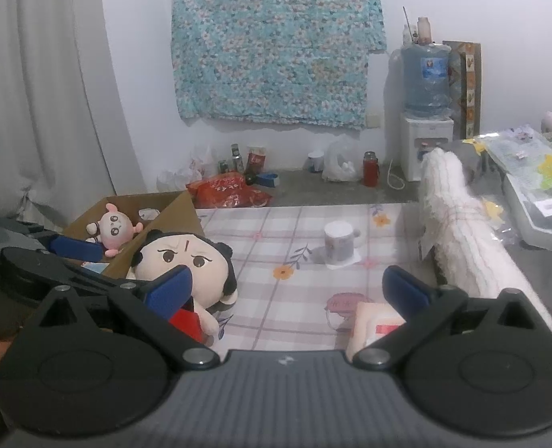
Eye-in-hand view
direct distance the surface at (167,143)–the doll near (212,279) ... 5.7 feet
closest to lens, the surface at (490,195) or the surface at (495,64) ... the surface at (490,195)
range to the surface at (167,143) ... 6.3 feet
the surface at (337,47) ↔ the surface at (495,64) distance ... 3.3 feet
camera-to-doll near (212,279) distance ... 1.4 feet
distance from camera to the surface at (315,83) ... 5.3 feet
the surface at (223,103) z-depth ... 5.7 feet
depth to the surface at (343,79) ... 5.2 feet
